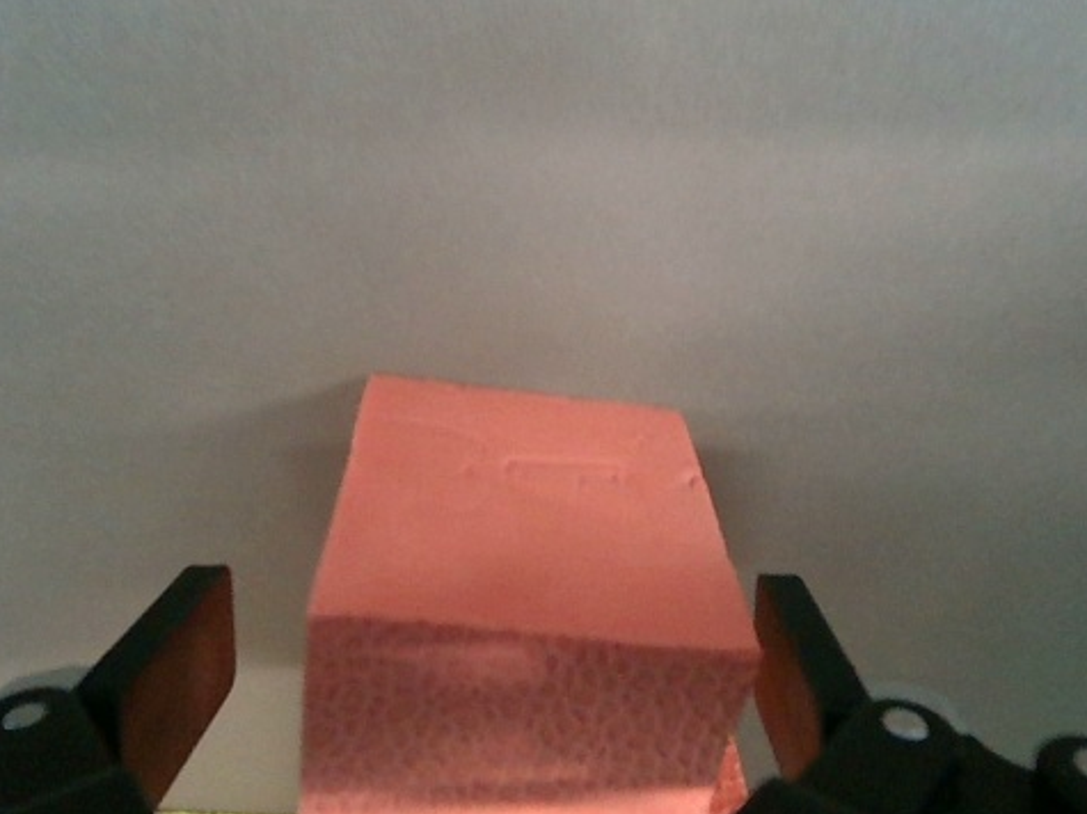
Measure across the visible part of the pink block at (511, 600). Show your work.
Real size ≈ 5.8 cm
Edges: (312, 600), (742, 600)
Apparent size = 742 - 312 = 430 px
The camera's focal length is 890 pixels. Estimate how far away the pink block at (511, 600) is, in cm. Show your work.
Depth = focal length × real size / apparent size = 890 × 5.8 / 430 = 12.0 cm
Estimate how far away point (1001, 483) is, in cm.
17.6
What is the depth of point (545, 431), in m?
0.154
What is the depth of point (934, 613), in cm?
18.9
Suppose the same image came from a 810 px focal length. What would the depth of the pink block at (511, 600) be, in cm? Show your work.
Depth = focal length × real size / apparent size = 810 × 5.8 / 430 = 10.9 cm
